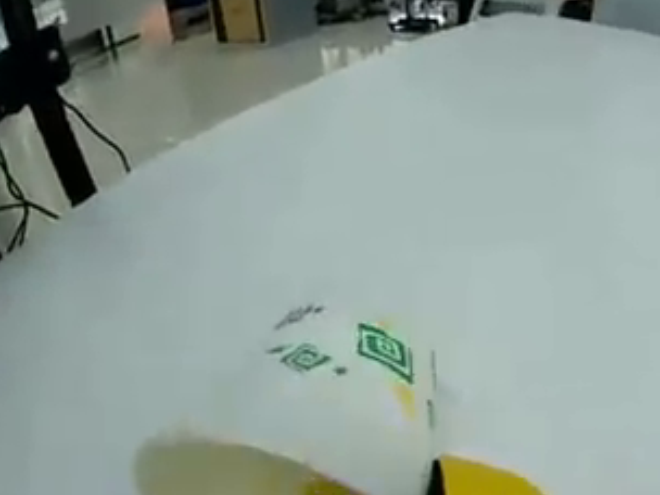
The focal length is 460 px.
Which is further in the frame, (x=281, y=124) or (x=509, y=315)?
(x=281, y=124)

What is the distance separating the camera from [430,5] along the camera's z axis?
3.950 meters

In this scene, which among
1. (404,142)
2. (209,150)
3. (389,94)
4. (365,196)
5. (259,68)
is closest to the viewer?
(365,196)

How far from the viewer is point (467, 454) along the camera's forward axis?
0.154 meters

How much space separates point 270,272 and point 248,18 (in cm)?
435.5

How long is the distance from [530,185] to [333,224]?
0.451 feet

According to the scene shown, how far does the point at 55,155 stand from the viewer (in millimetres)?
410

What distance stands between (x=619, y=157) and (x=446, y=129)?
0.152 meters

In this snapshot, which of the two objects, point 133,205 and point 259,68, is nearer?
point 133,205

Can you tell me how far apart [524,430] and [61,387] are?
0.240 metres

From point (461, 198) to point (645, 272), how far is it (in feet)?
0.422

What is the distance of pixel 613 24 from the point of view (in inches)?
24.90

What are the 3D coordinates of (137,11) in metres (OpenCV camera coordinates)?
(-2.595, -2.910, 4.904)

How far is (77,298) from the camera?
285 mm

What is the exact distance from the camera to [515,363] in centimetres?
18.1

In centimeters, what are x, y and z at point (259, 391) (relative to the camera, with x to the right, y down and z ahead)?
(-1.5, 2.9, 9.0)

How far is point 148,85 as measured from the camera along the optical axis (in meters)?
3.819

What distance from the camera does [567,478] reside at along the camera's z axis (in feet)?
0.439

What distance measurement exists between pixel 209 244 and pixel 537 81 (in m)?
0.395

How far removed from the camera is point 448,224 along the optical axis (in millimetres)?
270

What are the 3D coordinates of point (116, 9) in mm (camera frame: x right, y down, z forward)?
(-2865, -2910, 4770)

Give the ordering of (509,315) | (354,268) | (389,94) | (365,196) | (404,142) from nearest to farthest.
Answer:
(509,315)
(354,268)
(365,196)
(404,142)
(389,94)

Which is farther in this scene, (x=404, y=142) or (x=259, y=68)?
(x=259, y=68)
